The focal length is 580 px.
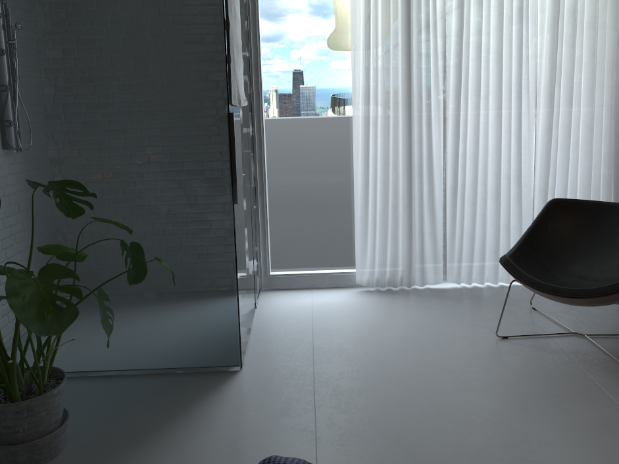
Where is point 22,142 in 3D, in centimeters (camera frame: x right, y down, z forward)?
(-133, -42, 270)

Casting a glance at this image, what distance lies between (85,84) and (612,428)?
2674 millimetres

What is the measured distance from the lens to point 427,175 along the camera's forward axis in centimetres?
387

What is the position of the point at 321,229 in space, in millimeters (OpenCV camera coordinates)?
(88, -23, 4089)

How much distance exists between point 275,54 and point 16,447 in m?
2.68

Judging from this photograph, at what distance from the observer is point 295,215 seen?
4063 millimetres

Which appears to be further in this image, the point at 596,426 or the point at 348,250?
the point at 348,250

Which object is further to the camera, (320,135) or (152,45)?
(320,135)

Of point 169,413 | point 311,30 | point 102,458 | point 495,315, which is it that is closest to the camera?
point 102,458

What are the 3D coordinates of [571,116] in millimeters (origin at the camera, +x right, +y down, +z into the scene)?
(1727, -760, 3751)

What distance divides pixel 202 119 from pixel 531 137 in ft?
7.52

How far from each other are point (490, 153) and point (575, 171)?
22.9 inches

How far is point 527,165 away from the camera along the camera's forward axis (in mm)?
3865

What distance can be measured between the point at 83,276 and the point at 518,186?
2746 millimetres

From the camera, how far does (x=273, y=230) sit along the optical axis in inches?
161

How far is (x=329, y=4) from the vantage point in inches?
147

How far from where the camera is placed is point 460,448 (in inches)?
89.2

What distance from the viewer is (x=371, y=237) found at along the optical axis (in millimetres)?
3981

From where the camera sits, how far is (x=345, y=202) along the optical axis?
405cm

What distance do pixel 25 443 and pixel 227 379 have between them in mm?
926

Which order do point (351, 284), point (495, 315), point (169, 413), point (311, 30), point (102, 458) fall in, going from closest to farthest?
point (102, 458), point (169, 413), point (495, 315), point (311, 30), point (351, 284)

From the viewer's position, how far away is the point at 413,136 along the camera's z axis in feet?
12.6

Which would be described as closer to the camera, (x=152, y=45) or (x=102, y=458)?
(x=102, y=458)
